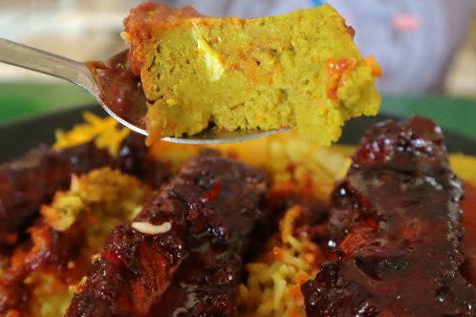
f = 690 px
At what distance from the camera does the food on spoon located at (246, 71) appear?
0.16 m

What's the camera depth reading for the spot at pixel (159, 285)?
0.15 m

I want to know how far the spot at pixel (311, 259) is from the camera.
0.17 m

